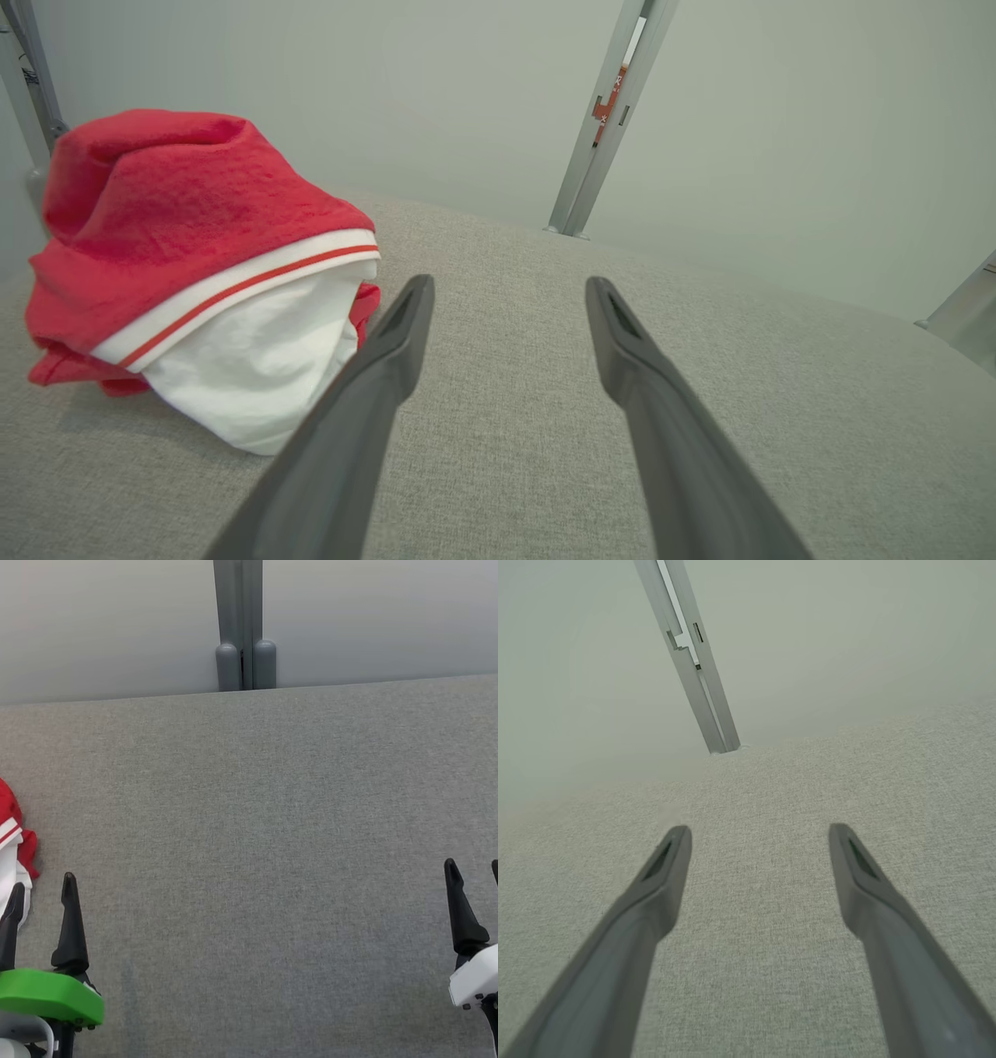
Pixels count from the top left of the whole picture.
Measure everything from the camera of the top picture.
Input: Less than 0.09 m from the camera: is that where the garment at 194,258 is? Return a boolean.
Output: False
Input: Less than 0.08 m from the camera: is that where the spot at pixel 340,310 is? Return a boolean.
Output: False
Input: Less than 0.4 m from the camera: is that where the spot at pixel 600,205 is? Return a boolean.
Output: False
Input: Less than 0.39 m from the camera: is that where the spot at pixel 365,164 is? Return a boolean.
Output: False
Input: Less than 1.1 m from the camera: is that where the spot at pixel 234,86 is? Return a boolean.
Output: True
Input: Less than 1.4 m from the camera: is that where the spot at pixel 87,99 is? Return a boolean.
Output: True
